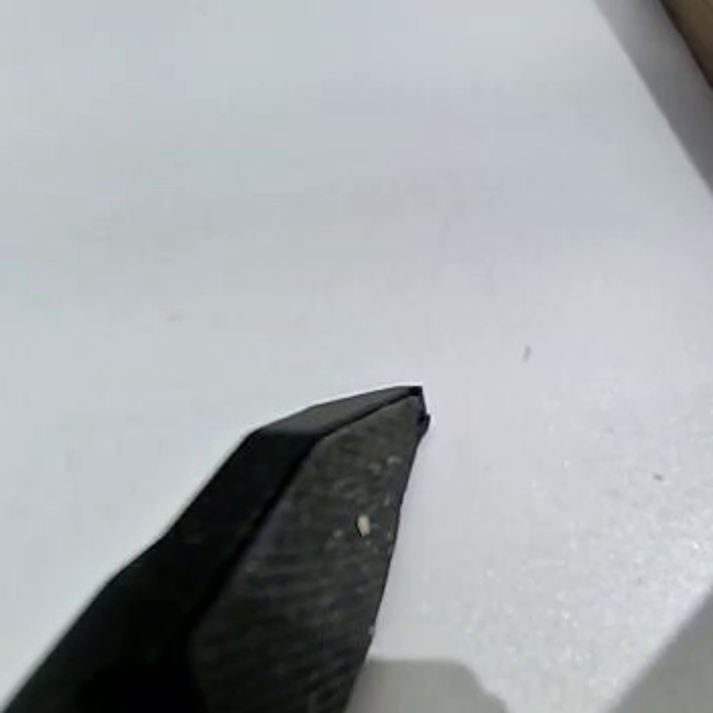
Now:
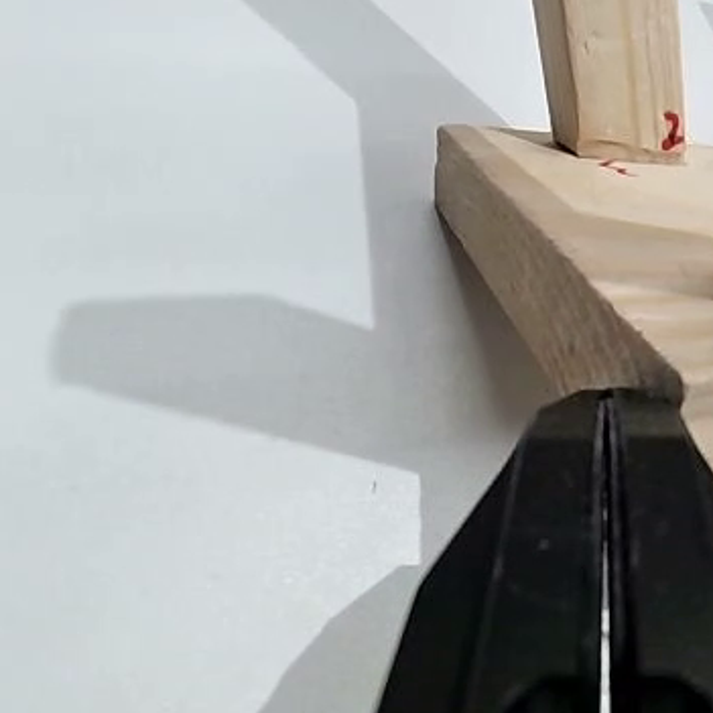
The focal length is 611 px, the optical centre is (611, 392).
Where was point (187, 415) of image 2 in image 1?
[367, 251]
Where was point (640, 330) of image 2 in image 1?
moved
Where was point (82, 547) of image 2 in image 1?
[235, 390]
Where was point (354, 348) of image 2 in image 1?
[563, 182]
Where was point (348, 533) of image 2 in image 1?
[536, 411]
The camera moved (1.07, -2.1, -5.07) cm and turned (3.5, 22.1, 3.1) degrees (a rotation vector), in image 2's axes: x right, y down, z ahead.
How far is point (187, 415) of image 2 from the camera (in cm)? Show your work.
Same point in image 1: (367, 251)
Lens distortion: small
Corrected for the turn = (367, 251) rotated by (-3.5, -22.1, -3.1) degrees = (21, 280)
Shift in x = 21 - 187 = -166 px
Pixels from centre = 21 - 611 = -590 px
Depth = (focal length * move right - pixels from centre * move ahead) / shift = (611 * 1.07 - (-590) * (-5.07)) / (-166) = (653.77 - 2991.3) / (-166) = -2337.53 / (-166) = 14.1 cm
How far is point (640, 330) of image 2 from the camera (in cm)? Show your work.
Same point in image 1: it moved, so can't triangulate
Estimated depth: about 9.8 cm
